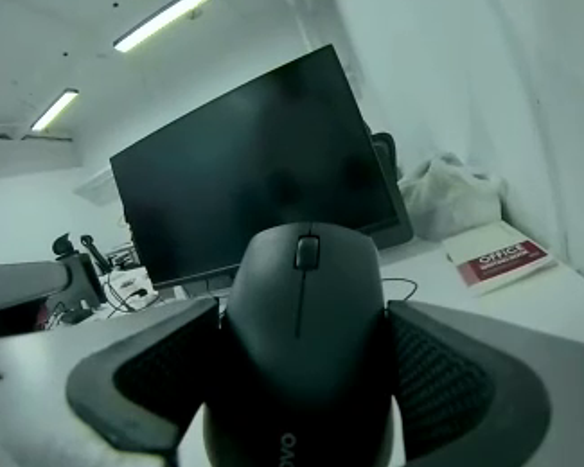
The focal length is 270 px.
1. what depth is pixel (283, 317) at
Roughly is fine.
Maybe 10cm.
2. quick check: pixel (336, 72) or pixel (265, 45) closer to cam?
Pixel (336, 72) is closer.
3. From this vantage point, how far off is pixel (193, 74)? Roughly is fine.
310cm from the camera.
